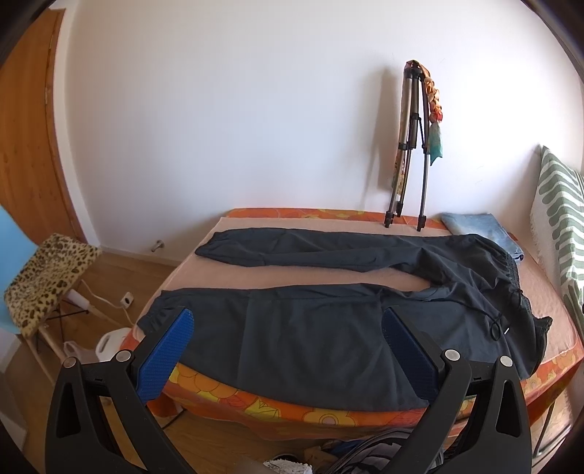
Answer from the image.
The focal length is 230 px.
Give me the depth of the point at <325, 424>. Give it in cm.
20.9 centimetres
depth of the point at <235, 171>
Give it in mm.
719 millimetres
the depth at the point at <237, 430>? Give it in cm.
43.6 centimetres
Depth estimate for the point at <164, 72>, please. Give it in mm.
548 millimetres
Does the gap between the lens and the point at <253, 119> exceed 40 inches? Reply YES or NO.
NO
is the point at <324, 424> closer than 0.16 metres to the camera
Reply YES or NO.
NO
